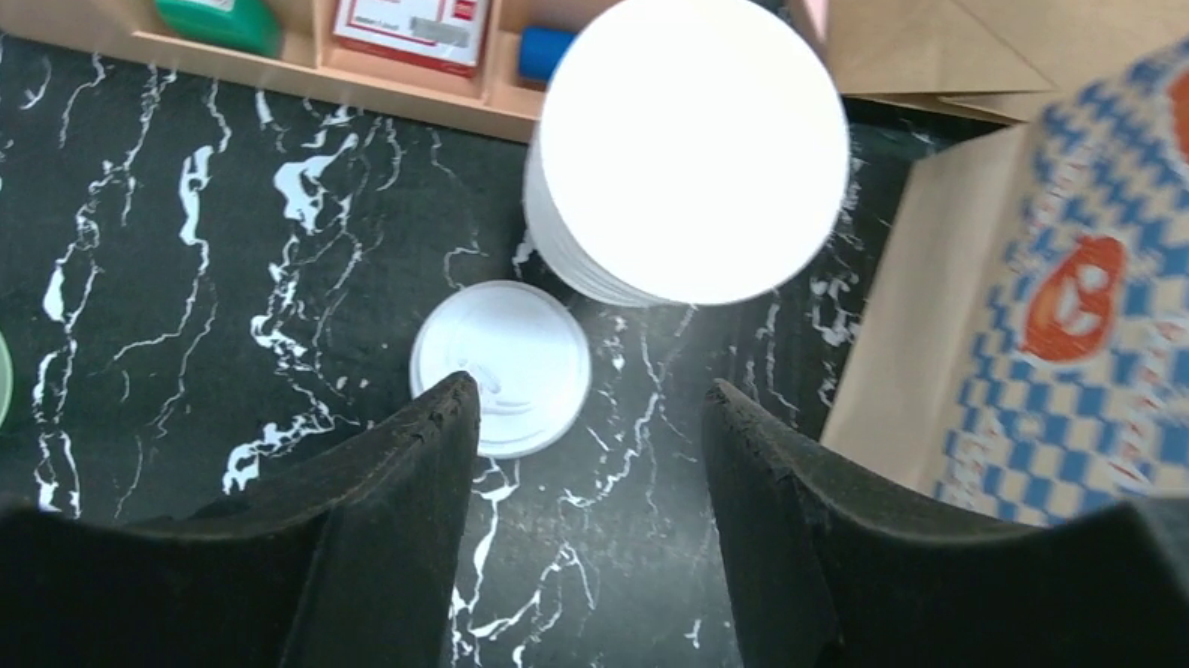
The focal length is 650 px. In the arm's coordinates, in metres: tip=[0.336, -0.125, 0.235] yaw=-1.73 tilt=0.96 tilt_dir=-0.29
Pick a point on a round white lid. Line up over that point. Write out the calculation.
Round white lid: at (691, 135)
Going straight down, the gripper lands at: (527, 373)
Error right in the image ≈ 0.032 m
Error up in the image ≈ 0.070 m
Image right, in the arm's axes = (cos(yaw), sin(yaw)) = (cos(-1.73), sin(-1.73)) = (-0.159, -0.987)
Image up, in the arm's axes = (-sin(yaw), cos(yaw)) = (0.987, -0.159)
Move = error right * image right + error up * image up = 0.032 * (-0.159, -0.987) + 0.070 * (0.987, -0.159) = (0.064, -0.043) m
Goal = tip + move = (0.336, -0.125) + (0.064, -0.043) = (0.400, -0.168) m
Length of the move = sqrt(0.064^2 + (-0.043)^2) = 0.077 m
Already lined up (within 0.02 m)? 0.077 >= 0.02, so no
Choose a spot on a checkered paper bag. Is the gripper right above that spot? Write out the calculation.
Checkered paper bag: at (1041, 398)
Going straight down, the gripper lands at: (527, 373)
Error right in the image ≈ 0.184 m
Error up in the image ≈ -0.007 m
Image right, in the arm's axes = (cos(yaw), sin(yaw)) = (cos(-1.73), sin(-1.73)) = (-0.159, -0.987)
Image up, in the arm's axes = (-sin(yaw), cos(yaw)) = (0.987, -0.159)
Move = error right * image right + error up * image up = 0.184 * (-0.159, -0.987) + (-0.007) * (0.987, -0.159) = (-0.036, -0.180) m
Goal = tip + move = (0.336, -0.125) + (-0.036, -0.180) = (0.300, -0.305) m
Length of the move = sqrt((-0.036)^2 + (-0.180)^2) = 0.184 m
Lined up (within 0.02 m)? 0.184 >= 0.02, so no
